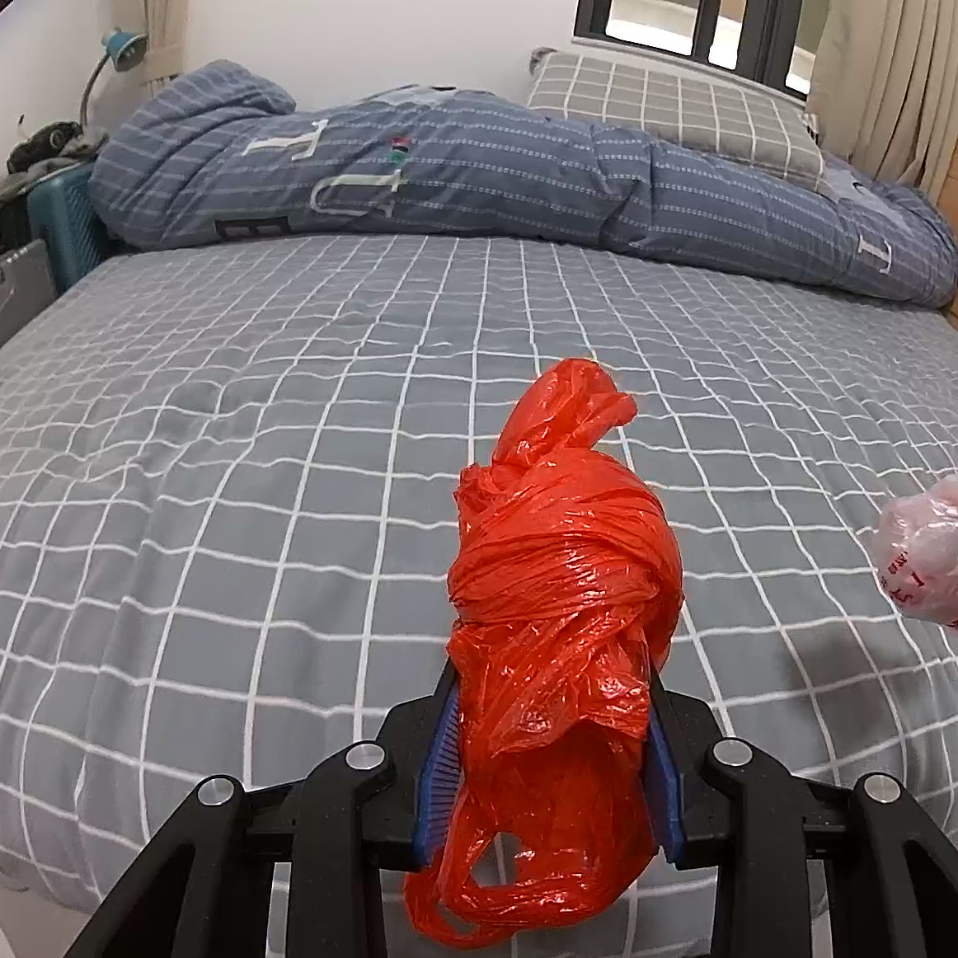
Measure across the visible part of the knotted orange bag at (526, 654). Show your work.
Actual span ~ 4.2 cm
Edges: (447, 644), (658, 671)
Span in the image = sqrt((658 - 447)**2 + (671 - 644)**2) = 213 px
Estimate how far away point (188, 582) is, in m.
0.20
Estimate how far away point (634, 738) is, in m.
0.08
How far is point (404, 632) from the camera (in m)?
0.21
